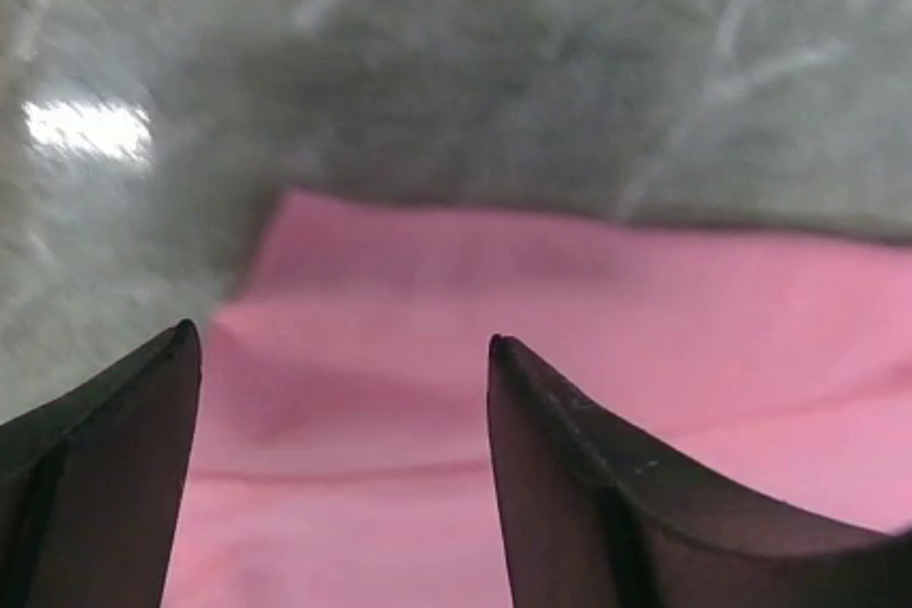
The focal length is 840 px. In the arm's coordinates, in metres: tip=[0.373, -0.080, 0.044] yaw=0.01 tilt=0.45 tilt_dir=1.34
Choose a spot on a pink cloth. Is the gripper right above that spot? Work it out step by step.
Pink cloth: at (872, 385)
Where the gripper would land: (332, 270)
Offset right in the picture ≈ 0.133 m
Offset up in the picture ≈ -0.036 m
Picture right, in the arm's axes = (cos(yaw), sin(yaw)) = (cos(0.01), sin(0.01)) = (1.000, 0.010)
Picture up, in the arm's axes = (-sin(yaw), cos(yaw)) = (-0.010, 1.000)
Move = offset right × picture right + offset up × picture up = 0.133 × (1.000, 0.010) + (-0.036) × (-0.010, 1.000) = (0.133, -0.035) m
Target = tip + move = (0.373, -0.080) + (0.133, -0.035) = (0.506, -0.115) m
Length of the move = √(0.133² + (-0.035)²) = 0.138 m
Lined up (within 0.02 m)? 0.138 ≥ 0.02, so no
